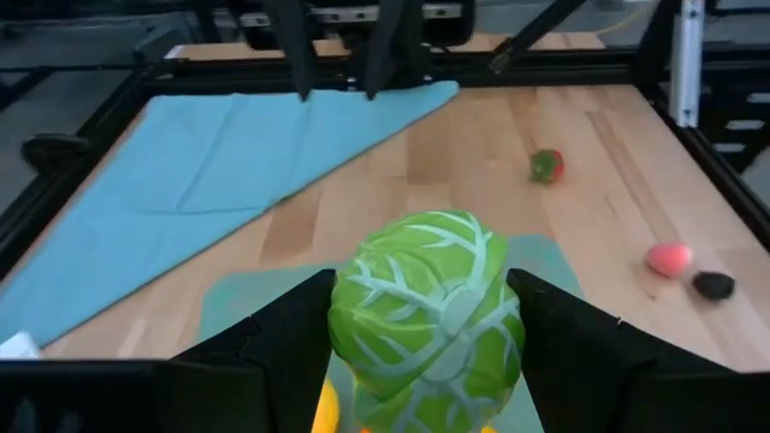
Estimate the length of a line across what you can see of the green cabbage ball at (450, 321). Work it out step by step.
Real size ~ 4.1 cm
Edges: (333, 344), (518, 308)
Size in the image = sqrt((518 - 333)**2 + (344 - 308)**2) = 188 px
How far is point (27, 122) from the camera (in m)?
2.126
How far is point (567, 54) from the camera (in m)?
0.573
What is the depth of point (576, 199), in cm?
40.4
